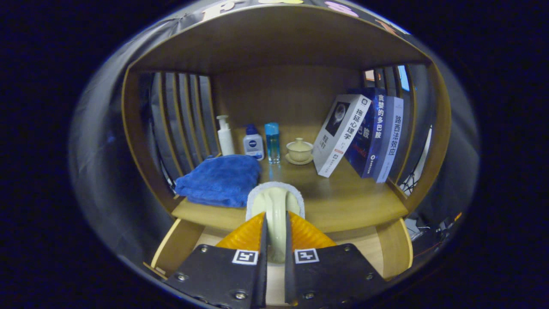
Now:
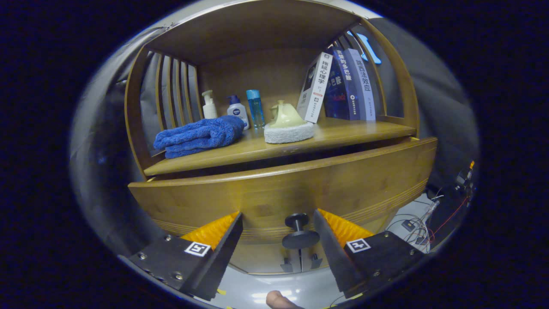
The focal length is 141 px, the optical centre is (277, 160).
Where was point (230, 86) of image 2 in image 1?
[248, 105]
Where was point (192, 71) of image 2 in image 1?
[204, 83]
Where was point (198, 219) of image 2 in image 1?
hidden
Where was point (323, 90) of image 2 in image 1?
[345, 147]
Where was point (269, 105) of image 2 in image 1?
[286, 137]
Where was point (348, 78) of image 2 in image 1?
[377, 135]
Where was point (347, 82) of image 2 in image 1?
[374, 140]
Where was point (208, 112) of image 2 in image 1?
[223, 139]
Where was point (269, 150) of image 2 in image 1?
hidden
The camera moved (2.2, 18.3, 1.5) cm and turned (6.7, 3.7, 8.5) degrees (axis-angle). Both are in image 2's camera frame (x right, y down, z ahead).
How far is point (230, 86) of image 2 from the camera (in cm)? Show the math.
Match in image 1: (248, 105)
Lens distortion: too large to triangulate
Estimated depth ≈ 44.8 cm
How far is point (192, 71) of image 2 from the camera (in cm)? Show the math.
Match in image 1: (204, 83)
Lens distortion: too large to triangulate
Estimated depth ≈ 35.7 cm
